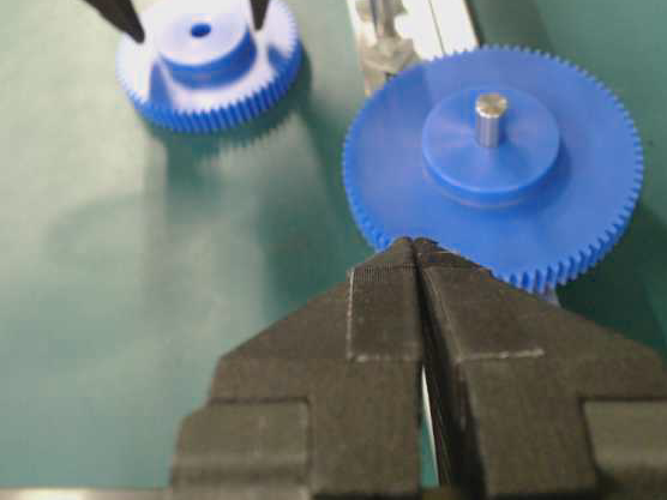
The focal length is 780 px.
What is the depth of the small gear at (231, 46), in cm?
42.2
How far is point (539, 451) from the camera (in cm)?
8.1
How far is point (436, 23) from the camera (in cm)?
40.8
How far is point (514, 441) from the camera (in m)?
0.08
